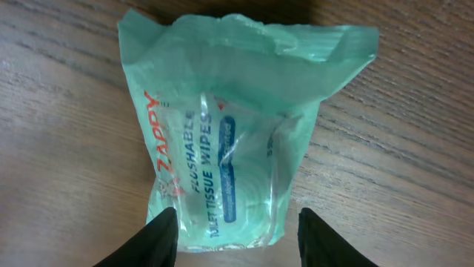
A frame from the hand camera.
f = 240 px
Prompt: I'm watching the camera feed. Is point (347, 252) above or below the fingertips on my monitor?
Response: below

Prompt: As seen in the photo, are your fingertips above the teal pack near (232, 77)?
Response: no

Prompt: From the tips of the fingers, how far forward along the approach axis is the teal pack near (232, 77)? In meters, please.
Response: 0.010 m

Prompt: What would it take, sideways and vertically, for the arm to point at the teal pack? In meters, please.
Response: 0.001 m to the left, then 0.054 m up

